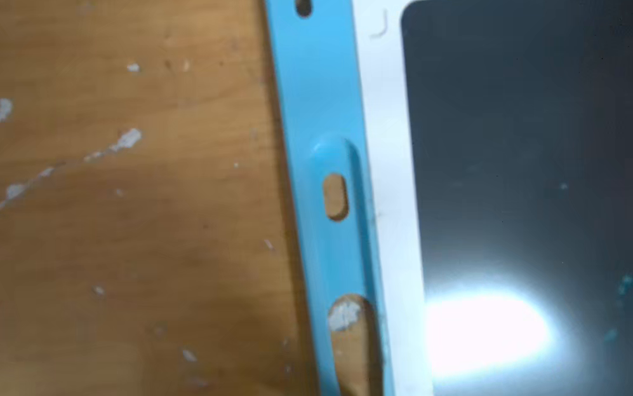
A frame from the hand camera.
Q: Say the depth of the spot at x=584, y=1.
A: 8.2 cm, roughly.
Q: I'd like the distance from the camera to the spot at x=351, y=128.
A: I'd estimate 8.3 cm.
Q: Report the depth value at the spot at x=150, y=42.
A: About 8.0 cm.
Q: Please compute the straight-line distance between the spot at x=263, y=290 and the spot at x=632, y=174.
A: Straight line: 7.6 cm.
